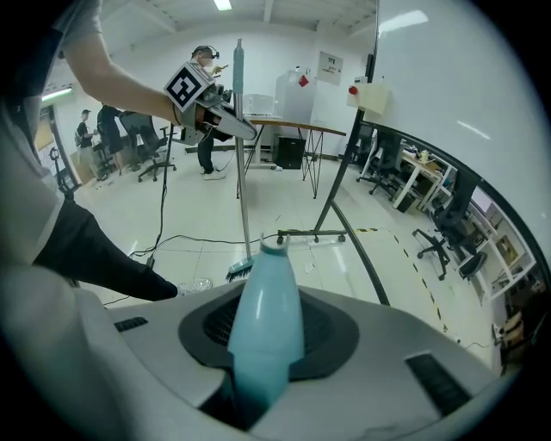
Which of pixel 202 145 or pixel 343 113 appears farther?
pixel 343 113

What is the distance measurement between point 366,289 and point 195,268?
3.812 ft

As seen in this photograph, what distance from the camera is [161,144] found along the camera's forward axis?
148.9cm

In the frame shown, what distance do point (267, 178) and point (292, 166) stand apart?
56.1 cm

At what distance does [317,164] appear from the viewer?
231.5 centimetres

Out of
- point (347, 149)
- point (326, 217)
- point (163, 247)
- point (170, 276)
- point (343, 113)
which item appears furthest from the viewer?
point (343, 113)

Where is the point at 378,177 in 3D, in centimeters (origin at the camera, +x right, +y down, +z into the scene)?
(216.0, -82.8, 211.7)

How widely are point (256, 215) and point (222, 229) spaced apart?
0.318 m

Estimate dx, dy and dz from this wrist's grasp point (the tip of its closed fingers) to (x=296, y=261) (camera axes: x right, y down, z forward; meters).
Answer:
(0.182, 0.238, 0.751)

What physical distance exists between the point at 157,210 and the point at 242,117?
1444 mm

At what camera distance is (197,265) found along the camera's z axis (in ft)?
2.530

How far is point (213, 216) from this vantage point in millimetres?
1114

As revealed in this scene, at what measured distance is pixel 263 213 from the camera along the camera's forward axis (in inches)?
47.16

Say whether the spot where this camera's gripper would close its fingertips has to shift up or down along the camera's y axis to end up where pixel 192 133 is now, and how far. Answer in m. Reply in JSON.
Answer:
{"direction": "up", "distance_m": 0.228}

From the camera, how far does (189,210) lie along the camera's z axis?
3.759 feet

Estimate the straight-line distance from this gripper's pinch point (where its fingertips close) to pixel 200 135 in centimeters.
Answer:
29.3

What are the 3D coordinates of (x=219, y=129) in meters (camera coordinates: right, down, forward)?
(-0.098, -0.170, 0.209)

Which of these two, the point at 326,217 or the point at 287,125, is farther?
the point at 326,217

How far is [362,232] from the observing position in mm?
1105

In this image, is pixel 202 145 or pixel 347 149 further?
pixel 202 145

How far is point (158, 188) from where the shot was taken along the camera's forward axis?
1415mm

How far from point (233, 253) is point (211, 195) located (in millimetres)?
804

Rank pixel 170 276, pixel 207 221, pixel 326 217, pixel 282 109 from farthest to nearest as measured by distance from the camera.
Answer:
pixel 282 109 → pixel 326 217 → pixel 207 221 → pixel 170 276

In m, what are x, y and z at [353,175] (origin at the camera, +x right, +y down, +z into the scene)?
(1.577, -0.837, 2.179)

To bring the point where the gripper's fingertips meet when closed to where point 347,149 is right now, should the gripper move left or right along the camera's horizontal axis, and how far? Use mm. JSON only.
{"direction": "right", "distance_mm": 370}

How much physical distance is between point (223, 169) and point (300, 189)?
3.968 feet

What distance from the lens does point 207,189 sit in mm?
1425
